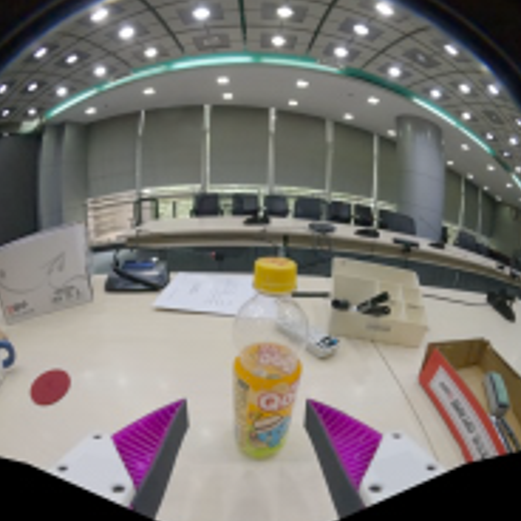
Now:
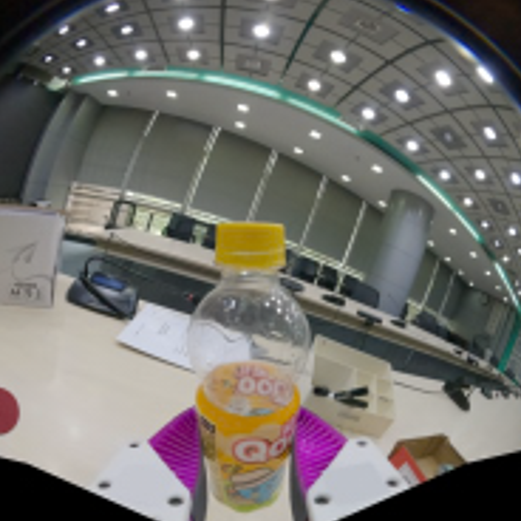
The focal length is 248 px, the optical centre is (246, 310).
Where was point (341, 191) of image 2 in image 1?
[348, 129]
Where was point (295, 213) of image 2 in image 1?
[313, 162]
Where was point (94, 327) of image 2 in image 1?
[134, 303]
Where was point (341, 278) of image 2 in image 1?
[375, 214]
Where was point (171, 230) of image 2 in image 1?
[197, 211]
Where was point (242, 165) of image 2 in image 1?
[245, 131]
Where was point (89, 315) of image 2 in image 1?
[127, 297]
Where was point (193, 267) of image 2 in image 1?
[224, 236]
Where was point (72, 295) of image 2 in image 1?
[109, 286]
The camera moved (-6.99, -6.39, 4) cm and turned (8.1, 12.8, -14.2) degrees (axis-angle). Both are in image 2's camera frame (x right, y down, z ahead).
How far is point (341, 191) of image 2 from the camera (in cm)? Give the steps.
In image 1: (348, 129)
Lens distortion: too large to triangulate
Depth ~ 537.5 cm
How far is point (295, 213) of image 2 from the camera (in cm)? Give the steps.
In image 1: (313, 162)
Lens distortion: too large to triangulate
Depth ~ 533.8 cm
